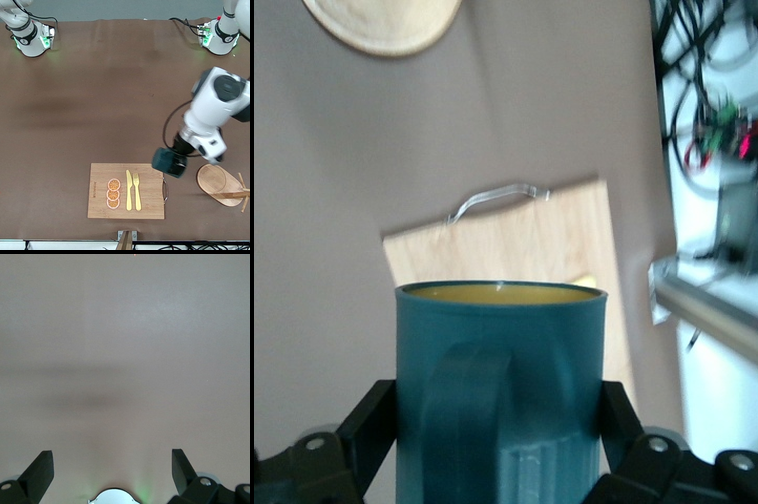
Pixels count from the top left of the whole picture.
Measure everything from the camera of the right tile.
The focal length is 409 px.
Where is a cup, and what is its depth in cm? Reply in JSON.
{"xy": [501, 379], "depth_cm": 10.4}
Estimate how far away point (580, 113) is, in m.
0.426
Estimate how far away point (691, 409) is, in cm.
60.6
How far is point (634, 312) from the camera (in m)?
0.511
